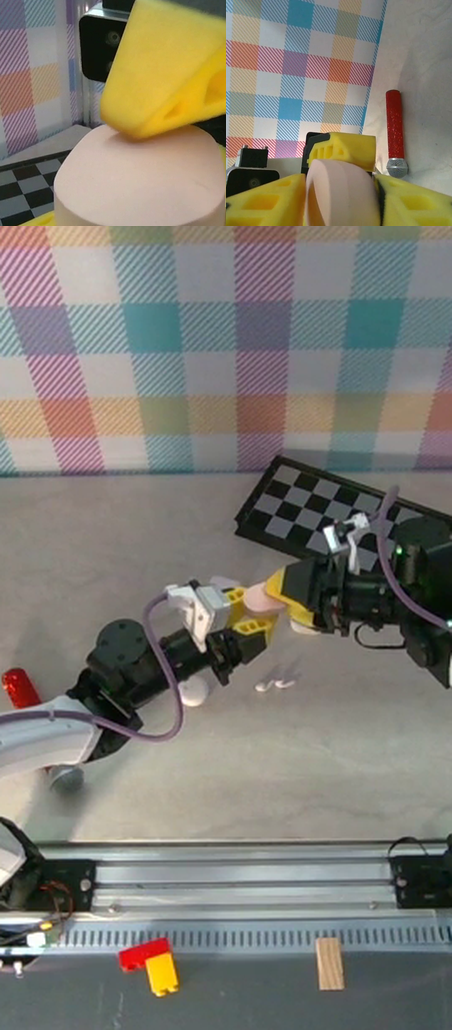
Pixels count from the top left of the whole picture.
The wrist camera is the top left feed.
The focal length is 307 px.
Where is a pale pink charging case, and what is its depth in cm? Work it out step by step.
Position in the image: (136, 197)
Opposite edges: (54, 211), (224, 211)
Apparent size = 224 − 54 = 170 px
Physical size ≈ 3.5 cm
Distance from the camera = focal length × physical size ÷ apparent size = 307 × 3.5 ÷ 170 = 6.3 cm
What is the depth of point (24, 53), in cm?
66.7
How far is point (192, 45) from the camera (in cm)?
7.3
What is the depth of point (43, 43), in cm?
71.3
